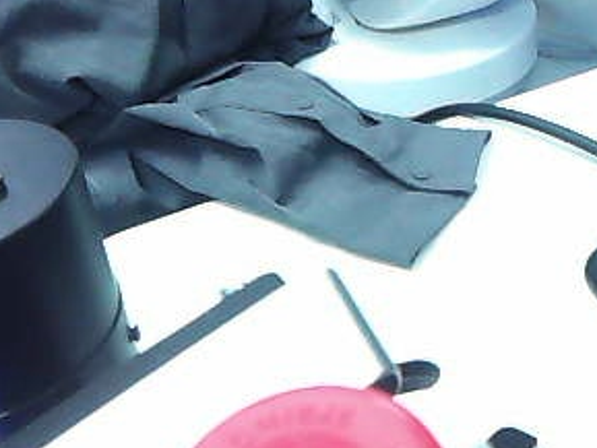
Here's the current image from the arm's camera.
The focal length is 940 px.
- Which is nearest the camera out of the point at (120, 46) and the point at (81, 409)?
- the point at (81, 409)
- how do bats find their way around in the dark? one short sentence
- most bats make high-pitched sounds and listen for the echoes.
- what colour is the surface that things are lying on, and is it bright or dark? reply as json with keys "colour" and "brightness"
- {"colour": "white", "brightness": "bright"}
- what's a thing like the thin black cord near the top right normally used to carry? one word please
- electricity
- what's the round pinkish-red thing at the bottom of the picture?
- a plastic lid or cap
